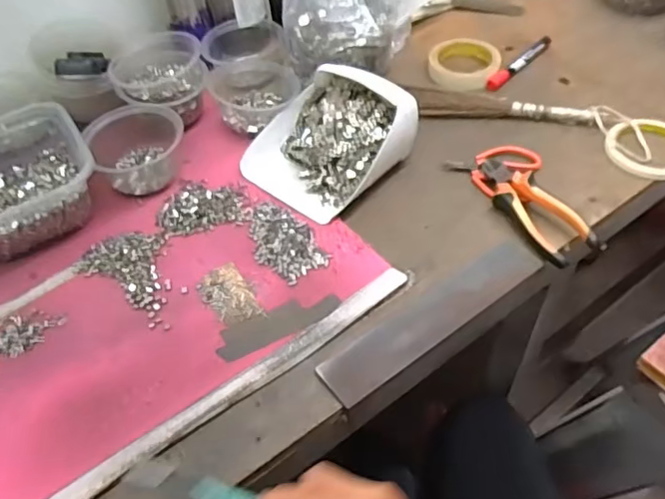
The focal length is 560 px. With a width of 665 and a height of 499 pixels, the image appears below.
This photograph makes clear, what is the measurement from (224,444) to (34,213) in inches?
12.43

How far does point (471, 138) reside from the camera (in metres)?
0.693

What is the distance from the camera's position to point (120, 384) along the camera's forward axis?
498 mm

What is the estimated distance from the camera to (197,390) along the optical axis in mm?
497

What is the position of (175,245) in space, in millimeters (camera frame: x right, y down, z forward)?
(-168, -5, 598)

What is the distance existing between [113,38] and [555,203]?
60.3 cm

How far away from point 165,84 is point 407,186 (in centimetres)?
32.0

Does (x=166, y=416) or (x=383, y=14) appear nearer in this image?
(x=166, y=416)

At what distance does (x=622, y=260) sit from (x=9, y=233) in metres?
1.314

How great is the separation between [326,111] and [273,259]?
0.196 metres

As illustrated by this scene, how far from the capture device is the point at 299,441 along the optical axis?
47.2 cm

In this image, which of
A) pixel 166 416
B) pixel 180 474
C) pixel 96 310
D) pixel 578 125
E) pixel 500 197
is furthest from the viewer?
pixel 578 125

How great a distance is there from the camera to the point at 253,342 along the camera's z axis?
517 mm

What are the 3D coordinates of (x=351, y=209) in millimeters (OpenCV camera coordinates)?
(22, -45, 622)

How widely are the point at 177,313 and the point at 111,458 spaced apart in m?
0.144

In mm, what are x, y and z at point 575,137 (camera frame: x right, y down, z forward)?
(295, -136, 678)

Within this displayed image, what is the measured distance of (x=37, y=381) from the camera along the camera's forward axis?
0.502 metres

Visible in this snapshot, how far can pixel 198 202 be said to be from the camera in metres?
0.623

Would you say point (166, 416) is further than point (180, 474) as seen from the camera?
Yes

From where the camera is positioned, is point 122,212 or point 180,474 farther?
point 122,212

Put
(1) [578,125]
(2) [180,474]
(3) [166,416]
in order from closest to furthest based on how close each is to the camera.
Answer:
(2) [180,474] → (3) [166,416] → (1) [578,125]

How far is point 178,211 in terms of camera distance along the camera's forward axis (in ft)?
2.020

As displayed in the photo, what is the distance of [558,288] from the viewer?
0.681 metres
